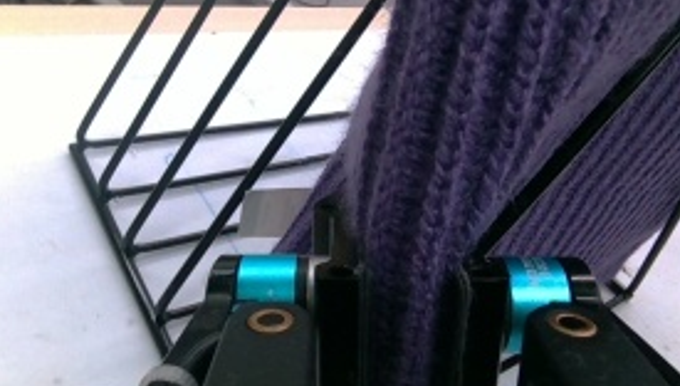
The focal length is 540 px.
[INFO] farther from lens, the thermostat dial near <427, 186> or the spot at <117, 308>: not in the image
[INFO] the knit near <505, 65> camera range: 7.7 cm
